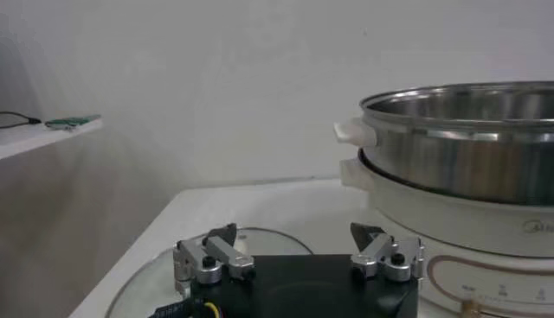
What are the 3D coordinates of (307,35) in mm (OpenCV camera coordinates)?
(60, -270, 608)

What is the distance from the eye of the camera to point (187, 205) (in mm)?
642

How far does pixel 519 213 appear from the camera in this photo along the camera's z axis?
0.236m

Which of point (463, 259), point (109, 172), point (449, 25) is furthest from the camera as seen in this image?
point (109, 172)

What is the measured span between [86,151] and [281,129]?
19.81 inches

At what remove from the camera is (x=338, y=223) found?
0.515m

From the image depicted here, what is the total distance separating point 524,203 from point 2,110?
40.13 inches

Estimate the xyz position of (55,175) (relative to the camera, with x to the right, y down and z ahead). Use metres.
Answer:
(-0.594, 0.037, 0.747)

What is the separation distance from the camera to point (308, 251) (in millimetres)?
437

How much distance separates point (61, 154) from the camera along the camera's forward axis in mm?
727

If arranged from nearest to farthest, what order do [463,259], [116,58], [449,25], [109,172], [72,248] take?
[463,259], [449,25], [116,58], [109,172], [72,248]

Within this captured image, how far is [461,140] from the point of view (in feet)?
0.788

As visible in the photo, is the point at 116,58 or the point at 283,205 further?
the point at 116,58

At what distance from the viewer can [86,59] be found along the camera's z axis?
650 mm

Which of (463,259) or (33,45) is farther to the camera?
(33,45)

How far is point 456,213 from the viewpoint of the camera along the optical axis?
26.3cm

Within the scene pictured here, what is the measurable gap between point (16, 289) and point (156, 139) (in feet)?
2.313

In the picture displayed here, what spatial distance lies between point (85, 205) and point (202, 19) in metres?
0.585

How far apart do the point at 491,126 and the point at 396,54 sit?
0.440 m

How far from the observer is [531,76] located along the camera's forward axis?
613 millimetres

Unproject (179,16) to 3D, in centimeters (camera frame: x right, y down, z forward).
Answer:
(-21.7, -31.4, 61.2)

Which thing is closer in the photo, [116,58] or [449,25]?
[449,25]

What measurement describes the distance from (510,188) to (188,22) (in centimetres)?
63.6
